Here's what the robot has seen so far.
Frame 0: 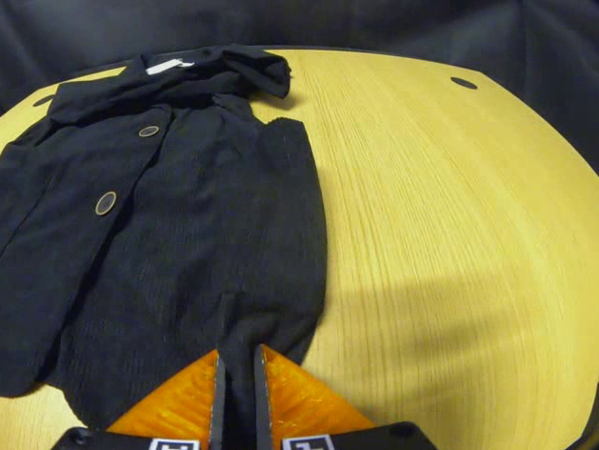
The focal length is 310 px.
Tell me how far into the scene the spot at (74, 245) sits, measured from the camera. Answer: ~17.2 centimetres
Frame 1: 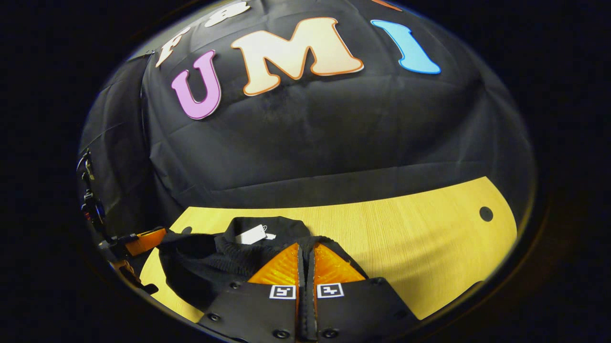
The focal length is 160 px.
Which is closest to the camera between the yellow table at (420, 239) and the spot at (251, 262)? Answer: the spot at (251, 262)
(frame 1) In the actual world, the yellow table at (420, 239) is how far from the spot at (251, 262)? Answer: ~26.6 centimetres
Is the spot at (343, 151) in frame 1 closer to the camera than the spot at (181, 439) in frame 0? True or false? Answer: false
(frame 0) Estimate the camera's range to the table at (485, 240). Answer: ~20.5 centimetres
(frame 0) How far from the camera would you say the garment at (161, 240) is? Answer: ~18.6 centimetres
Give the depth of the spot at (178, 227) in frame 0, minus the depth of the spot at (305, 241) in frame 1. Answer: 5.6 centimetres
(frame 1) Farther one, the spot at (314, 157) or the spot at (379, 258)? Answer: the spot at (314, 157)
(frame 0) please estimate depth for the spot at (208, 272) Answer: ~17.0 centimetres
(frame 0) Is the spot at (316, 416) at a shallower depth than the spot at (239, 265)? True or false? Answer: true
